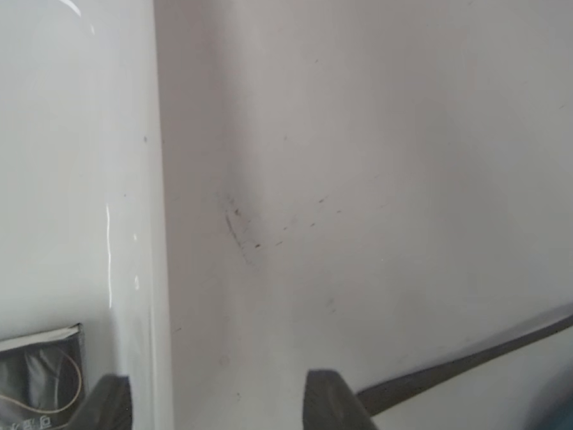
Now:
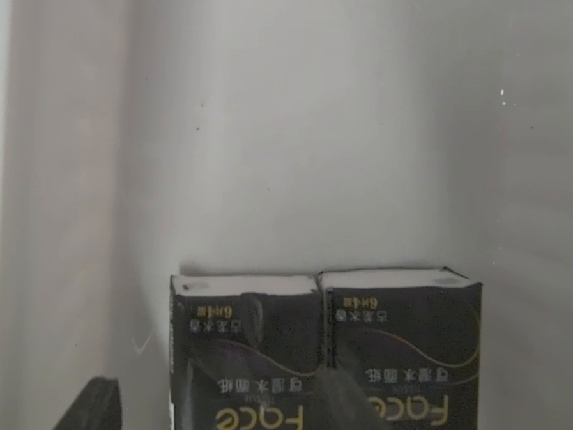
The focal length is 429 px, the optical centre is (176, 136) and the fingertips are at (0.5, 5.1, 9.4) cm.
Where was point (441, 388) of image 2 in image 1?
out of view
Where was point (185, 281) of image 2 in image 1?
out of view
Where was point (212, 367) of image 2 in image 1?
out of view
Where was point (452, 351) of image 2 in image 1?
[54, 398]
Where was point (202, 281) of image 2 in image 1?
out of view
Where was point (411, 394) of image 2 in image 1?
out of view
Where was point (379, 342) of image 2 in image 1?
out of view
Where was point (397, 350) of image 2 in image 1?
[2, 408]
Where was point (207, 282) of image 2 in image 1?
out of view
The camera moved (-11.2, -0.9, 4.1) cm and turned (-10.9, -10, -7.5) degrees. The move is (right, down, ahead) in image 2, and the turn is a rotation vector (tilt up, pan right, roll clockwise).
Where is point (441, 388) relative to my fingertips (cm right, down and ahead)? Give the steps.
Same point in image 1: out of view, so can't triangulate
Depth ≈ 13.4 cm
Right of the camera ≈ 8.3 cm
Down from the camera ≈ 7.3 cm
Offset = (right, down, depth) − fingertips = (8.3, 7.3, 13.4) − (0.5, 5.1, 9.4) = (7.8, 2.2, 4.0) cm
Between the fingers? no
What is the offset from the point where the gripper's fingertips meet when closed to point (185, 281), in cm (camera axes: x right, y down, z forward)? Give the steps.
Same point in image 1: out of view, so can't triangulate
Depth ≈ 14.5 cm
Right of the camera ≈ 0.3 cm
Down from the camera ≈ 4.6 cm
Offset = (right, down, depth) − fingertips = (0.3, 4.6, 14.5) − (0.5, 5.1, 9.4) = (-0.2, -0.5, 5.1) cm
Between the fingers? no
